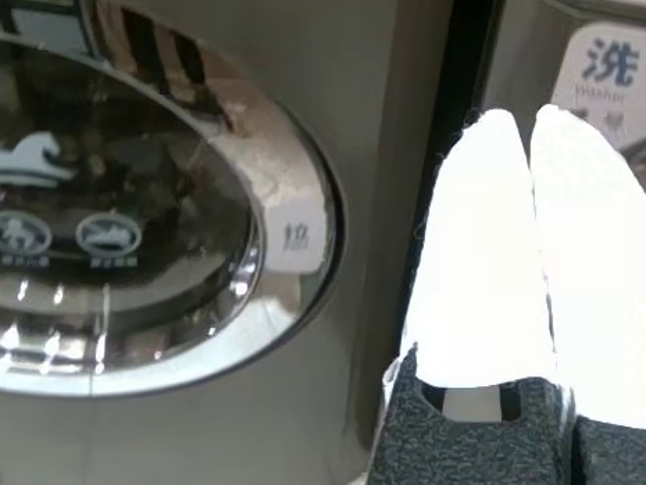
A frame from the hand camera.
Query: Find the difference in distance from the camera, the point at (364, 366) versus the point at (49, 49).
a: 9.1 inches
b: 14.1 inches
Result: b
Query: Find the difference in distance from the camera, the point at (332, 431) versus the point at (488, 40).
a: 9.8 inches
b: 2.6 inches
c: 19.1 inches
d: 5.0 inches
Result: c
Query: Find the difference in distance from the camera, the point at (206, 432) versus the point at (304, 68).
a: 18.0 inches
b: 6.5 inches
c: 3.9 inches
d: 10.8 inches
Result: a
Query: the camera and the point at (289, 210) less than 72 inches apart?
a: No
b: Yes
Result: b
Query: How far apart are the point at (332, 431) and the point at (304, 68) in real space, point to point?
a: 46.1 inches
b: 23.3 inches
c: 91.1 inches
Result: b
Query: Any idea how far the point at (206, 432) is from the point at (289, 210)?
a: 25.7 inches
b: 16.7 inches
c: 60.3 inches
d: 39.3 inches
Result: b
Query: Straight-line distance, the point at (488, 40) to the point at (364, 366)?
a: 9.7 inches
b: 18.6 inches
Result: b
